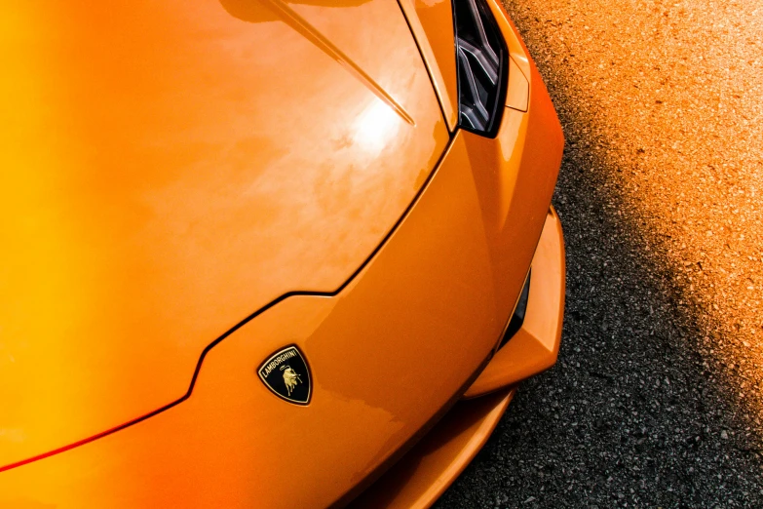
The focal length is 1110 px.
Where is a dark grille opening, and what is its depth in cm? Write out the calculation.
Location: (517, 313)
Edges: (502, 347), (531, 270)
Apparent span = sqrt((531 - 502)^2 + (347 - 270)^2) = 82 px
Physical span ≈ 11.7 cm
Depth = focal length * physical span / apparent span = 1110 * 11.7 / 82 = 158.4 cm
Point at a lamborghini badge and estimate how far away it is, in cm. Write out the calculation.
Location: (286, 375)
Edges: (274, 353), (305, 404)
Apparent span = sqrt((305 - 274)^2 + (404 - 353)^2) = 60 px
Physical span ≈ 7.1 cm
Depth = focal length * physical span / apparent span = 1110 * 7.1 / 60 = 131.3 cm
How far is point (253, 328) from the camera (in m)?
1.338
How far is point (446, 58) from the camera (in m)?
1.545
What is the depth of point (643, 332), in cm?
188.0
